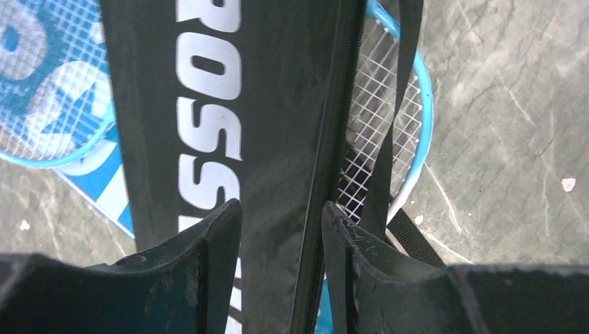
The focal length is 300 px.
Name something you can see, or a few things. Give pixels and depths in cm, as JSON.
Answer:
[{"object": "black bag", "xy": [209, 104], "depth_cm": 22.1}]

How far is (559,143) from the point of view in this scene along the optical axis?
0.21 m

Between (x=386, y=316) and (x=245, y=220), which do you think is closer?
(x=386, y=316)

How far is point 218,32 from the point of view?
216 mm

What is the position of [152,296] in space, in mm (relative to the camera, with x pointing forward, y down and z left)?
(63, 27, 30)

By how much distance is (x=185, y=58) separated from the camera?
8.69 inches

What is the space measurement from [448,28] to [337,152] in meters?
0.12

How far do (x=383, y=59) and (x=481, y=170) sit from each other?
11.3cm

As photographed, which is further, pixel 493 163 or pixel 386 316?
pixel 493 163

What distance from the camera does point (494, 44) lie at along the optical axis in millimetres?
213

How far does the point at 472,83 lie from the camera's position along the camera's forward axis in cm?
21.9

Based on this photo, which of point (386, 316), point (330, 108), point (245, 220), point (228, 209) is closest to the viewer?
point (386, 316)

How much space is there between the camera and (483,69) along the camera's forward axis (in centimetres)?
21.7

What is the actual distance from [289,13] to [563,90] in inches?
7.87

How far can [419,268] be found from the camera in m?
0.07

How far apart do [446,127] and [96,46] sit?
300 mm

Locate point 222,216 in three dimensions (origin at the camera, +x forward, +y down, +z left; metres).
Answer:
(0.124, 0.020, 0.029)

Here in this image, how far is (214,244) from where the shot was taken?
4.34 inches
